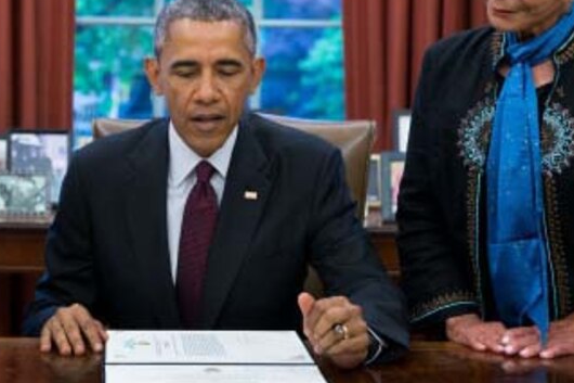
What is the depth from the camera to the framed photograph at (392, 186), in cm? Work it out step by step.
Edges: (391, 151), (391, 221)
Actual span across the view ≈ 20.8 cm
Span in the image = 221 − 151 = 70 px
Focal length ≈ 1260 px
Distance from the camera = focal length × actual span / span in the image = 1260 × 20.8 / 70 = 374.4 cm
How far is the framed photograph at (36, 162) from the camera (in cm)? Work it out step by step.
Edges: (50, 131), (51, 205)
Actual span across the view ≈ 23.0 cm
Span in the image = √((51 − 50)² + (205 − 131)²) = 74 px
Distance from the camera = focal length × actual span / span in the image = 1260 × 23.0 / 74 = 391.6 cm
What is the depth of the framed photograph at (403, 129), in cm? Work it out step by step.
Edges: (402, 111), (402, 153)
Actual span across the view ≈ 13.4 cm
Span in the image = 153 − 111 = 42 px
Distance from the camera = focal length × actual span / span in the image = 1260 × 13.4 / 42 = 402.0 cm
